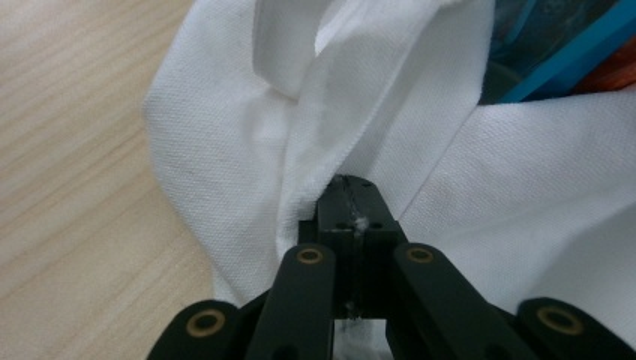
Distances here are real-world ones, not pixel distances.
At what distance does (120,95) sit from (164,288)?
0.263 feet

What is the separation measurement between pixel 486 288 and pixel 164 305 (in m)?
0.104

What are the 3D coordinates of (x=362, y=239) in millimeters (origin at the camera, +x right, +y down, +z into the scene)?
(10, 13, 73)

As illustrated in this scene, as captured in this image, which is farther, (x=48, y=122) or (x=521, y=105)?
(x=48, y=122)

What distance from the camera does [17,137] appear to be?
0.121 metres

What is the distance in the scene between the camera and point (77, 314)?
10.4 cm

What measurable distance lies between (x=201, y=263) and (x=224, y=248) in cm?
1.6

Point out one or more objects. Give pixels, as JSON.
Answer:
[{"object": "blue pouch", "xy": [555, 36]}, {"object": "white cloth", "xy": [360, 113]}]

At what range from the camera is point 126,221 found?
116 mm

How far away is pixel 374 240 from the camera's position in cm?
7.3

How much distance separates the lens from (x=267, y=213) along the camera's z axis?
94mm

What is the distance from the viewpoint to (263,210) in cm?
9.4

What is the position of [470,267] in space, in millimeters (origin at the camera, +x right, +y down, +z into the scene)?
(48, 27, 102)

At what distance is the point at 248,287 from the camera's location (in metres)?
0.093

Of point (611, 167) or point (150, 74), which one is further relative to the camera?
point (150, 74)

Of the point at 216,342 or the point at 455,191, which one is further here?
the point at 455,191

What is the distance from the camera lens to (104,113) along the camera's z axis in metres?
0.129

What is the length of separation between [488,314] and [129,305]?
0.107m
